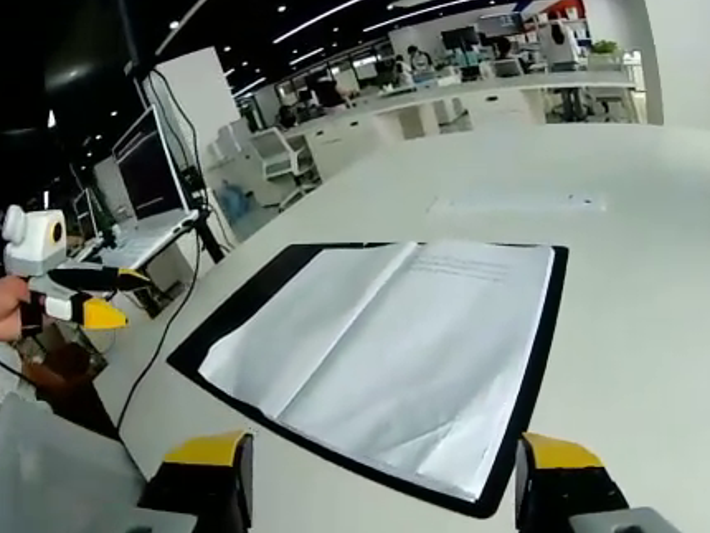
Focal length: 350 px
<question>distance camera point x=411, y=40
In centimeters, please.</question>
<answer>489.1 centimeters</answer>
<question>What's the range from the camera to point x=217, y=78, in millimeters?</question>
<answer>4165 millimeters</answer>
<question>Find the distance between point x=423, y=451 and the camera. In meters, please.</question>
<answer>0.210 meters</answer>
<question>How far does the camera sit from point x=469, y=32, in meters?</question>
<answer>4.447 meters</answer>
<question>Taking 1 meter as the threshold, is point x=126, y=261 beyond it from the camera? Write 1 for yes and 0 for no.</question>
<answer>0</answer>
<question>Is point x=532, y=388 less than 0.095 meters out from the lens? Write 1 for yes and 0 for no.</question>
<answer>0</answer>
